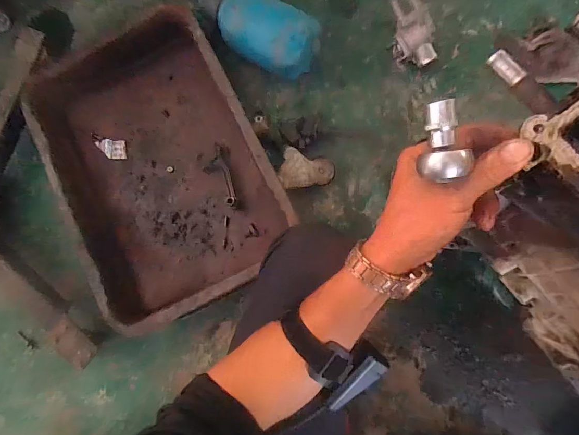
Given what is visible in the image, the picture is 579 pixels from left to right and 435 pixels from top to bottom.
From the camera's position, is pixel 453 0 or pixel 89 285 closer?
pixel 89 285

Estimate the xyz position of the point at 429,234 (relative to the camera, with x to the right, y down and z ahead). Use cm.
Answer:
(10.1, 1.3, 24.5)

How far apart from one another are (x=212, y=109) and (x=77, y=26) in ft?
1.551

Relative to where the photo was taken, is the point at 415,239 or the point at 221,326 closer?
the point at 415,239

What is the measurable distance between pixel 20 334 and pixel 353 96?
3.125ft

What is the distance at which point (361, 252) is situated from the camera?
269mm

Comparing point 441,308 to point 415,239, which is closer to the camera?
point 415,239

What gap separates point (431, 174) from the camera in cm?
22.9

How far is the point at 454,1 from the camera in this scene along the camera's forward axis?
0.795 meters

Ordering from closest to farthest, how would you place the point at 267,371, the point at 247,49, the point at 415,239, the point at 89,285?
the point at 415,239
the point at 267,371
the point at 89,285
the point at 247,49

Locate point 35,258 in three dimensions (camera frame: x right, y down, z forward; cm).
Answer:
(-59.2, 9.7, 72.8)

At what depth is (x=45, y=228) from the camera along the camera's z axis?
0.770 metres

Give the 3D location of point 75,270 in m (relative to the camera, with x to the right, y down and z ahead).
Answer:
(-0.470, 0.116, 0.691)

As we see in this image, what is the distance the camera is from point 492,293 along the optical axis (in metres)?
0.689

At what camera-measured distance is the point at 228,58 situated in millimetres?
772

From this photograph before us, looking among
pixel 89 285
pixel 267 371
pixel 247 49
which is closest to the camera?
pixel 267 371

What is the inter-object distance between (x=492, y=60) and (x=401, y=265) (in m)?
0.220

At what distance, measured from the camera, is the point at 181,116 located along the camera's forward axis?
78.9 cm

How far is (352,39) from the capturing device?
77.8 centimetres

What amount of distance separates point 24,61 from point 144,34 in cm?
26.6

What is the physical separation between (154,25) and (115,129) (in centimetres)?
25.8

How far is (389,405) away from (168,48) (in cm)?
92.5

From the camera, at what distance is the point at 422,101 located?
0.757 m
